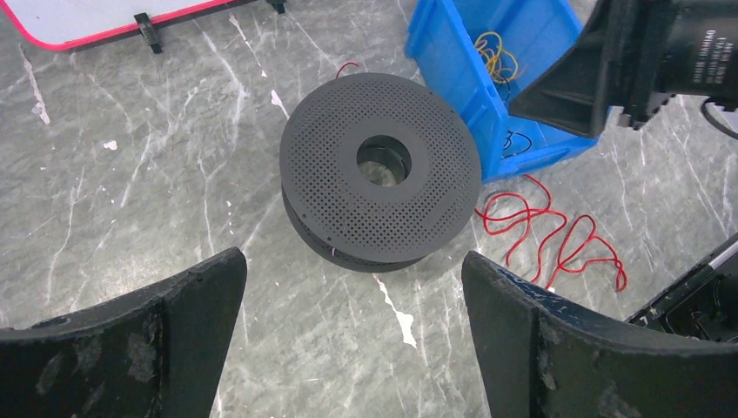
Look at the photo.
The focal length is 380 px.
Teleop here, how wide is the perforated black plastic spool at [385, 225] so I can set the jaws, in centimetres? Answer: It measures about 19.7 cm.
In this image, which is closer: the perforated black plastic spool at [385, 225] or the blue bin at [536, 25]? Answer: The perforated black plastic spool is the nearer one.
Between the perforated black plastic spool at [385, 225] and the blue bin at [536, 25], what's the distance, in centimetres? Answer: About 32.4 cm apart.
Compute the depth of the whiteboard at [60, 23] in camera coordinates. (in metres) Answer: Its depth is about 0.377 m.
